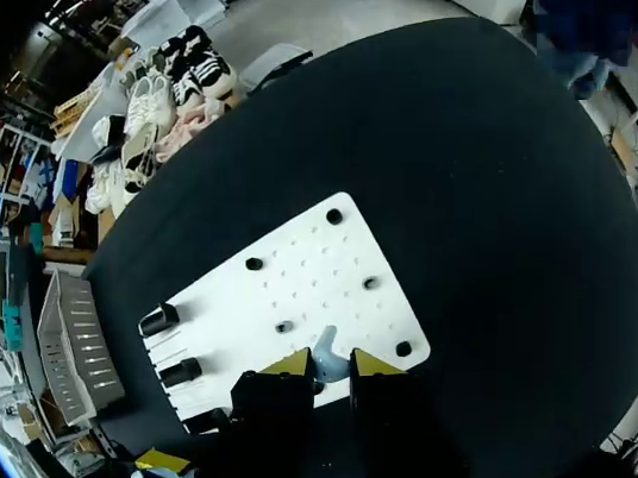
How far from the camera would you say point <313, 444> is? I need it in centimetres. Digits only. 18.8
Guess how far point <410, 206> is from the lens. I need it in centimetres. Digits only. 20.4
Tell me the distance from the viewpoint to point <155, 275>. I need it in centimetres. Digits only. 26.0
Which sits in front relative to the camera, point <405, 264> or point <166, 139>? point <405, 264>
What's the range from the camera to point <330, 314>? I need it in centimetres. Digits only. 19.8
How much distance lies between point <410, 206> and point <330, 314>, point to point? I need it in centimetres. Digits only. 11.4
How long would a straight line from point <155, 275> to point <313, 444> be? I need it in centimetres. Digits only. 26.3
